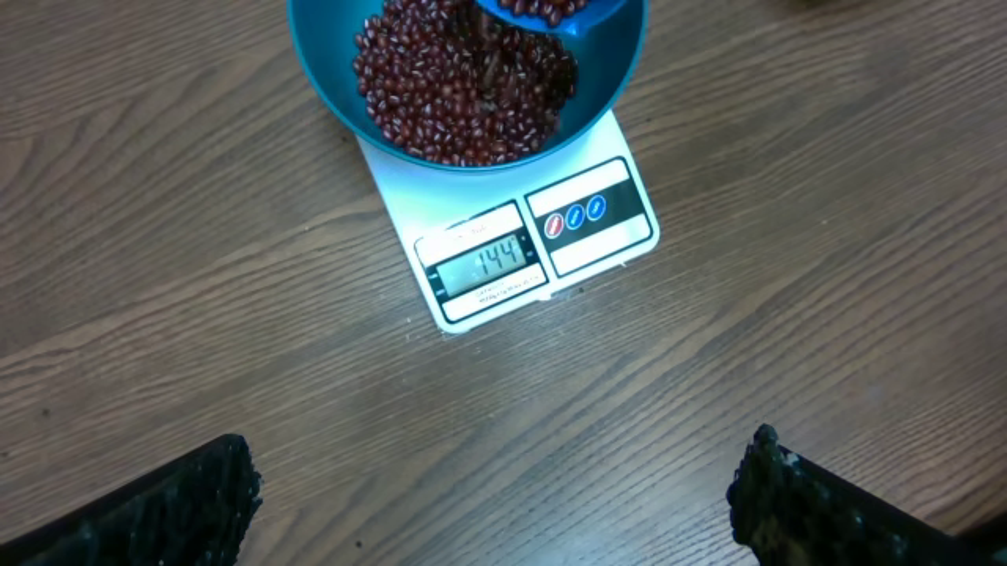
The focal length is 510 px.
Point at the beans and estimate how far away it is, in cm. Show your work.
Location: (457, 87)
Opposite edges: (357, 83), (575, 83)
Size in pixels = 575 − 357 = 218 px
Real size ≈ 12.3 cm
Depth = focal length × real size / size in pixels = 510 × 12.3 / 218 = 28.8 cm
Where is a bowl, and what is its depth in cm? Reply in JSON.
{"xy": [620, 71], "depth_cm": 25.5}
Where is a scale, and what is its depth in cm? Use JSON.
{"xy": [606, 236], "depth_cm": 32.1}
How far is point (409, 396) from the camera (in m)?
0.325
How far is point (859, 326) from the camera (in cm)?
34.5
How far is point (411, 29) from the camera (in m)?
0.282
